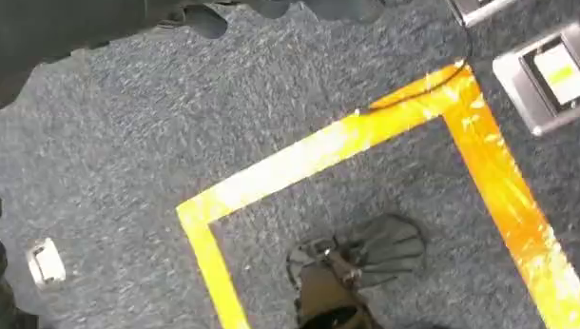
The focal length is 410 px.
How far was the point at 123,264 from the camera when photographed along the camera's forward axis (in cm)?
90.8

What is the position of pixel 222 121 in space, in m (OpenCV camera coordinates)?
(-0.127, -0.082, 0.764)

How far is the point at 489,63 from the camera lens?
1.882 ft

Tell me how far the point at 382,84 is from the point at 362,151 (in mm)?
111

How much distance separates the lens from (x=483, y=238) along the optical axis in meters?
0.59

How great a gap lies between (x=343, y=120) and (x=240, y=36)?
9.93 inches

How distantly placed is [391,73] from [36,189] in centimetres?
90.6

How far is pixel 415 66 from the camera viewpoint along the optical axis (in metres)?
0.61

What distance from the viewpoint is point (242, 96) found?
29.21 inches

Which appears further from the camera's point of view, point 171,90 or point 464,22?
point 171,90

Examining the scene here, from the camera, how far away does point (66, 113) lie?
95.1cm

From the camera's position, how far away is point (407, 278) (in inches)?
25.07

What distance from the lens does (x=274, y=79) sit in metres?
0.71

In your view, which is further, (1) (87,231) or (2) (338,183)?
(1) (87,231)

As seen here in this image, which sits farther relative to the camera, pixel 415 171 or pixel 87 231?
pixel 87 231

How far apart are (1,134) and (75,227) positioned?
35.9 cm

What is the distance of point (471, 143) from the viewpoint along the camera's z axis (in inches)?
23.24

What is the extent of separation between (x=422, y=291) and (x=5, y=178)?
106.4 cm

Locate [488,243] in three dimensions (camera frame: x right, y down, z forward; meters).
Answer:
(0.284, 0.114, 0.590)

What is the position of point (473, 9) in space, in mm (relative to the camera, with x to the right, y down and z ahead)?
(262, -222, 572)

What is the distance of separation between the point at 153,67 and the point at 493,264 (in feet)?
2.33
